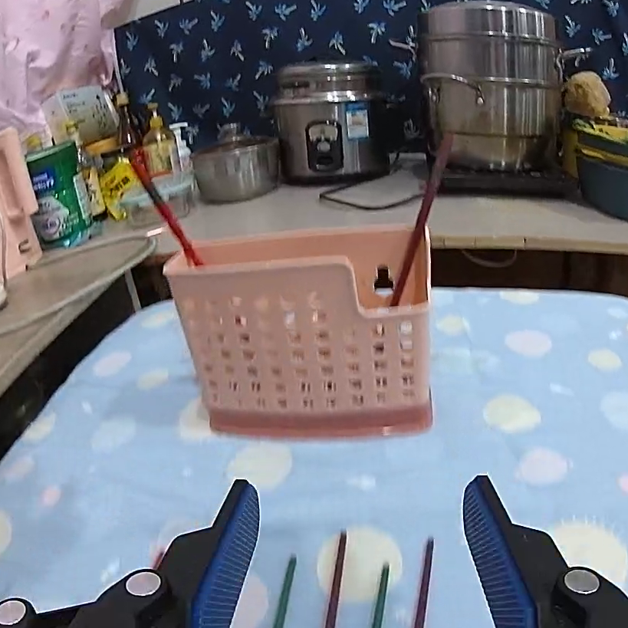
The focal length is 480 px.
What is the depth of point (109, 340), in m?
0.547
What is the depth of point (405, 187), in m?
0.882
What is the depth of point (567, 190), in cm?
77.5
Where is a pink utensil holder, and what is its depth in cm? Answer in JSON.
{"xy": [309, 350], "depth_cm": 33.0}
